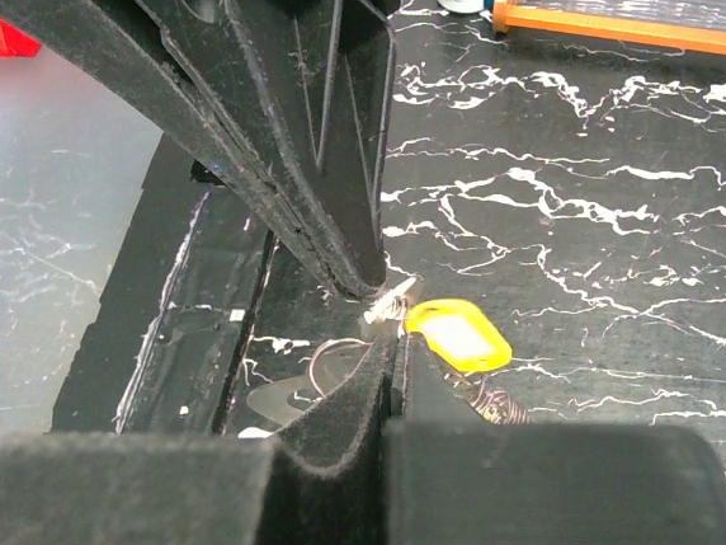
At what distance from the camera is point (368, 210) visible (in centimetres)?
15.3

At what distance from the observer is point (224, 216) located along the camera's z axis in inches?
18.24

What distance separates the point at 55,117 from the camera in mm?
559

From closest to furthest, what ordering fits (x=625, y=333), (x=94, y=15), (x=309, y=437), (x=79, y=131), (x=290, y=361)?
(x=309, y=437) → (x=94, y=15) → (x=625, y=333) → (x=290, y=361) → (x=79, y=131)

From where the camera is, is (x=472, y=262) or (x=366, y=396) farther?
(x=472, y=262)

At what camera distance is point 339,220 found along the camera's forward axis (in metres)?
0.140

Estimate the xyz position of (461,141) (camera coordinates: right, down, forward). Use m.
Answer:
(0.082, -0.108, 0.451)

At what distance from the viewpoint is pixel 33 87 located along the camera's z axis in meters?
0.588

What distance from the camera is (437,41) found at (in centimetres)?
51.2

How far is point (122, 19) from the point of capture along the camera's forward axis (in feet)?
0.397

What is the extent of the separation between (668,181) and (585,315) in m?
0.133

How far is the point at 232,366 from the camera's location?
0.400m

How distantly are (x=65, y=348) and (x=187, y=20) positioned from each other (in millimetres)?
377

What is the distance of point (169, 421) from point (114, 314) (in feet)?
0.327

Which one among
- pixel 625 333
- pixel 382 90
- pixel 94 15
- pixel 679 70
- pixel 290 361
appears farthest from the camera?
pixel 679 70

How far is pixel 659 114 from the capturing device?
16.73 inches

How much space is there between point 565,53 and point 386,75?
1.269 feet

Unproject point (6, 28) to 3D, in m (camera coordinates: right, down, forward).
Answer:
(-0.341, -0.235, 0.574)

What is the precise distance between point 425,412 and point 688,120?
44.1 centimetres

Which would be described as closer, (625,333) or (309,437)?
(309,437)

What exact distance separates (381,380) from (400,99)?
0.419 meters

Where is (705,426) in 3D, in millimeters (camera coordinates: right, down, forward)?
(209, 94, 312)
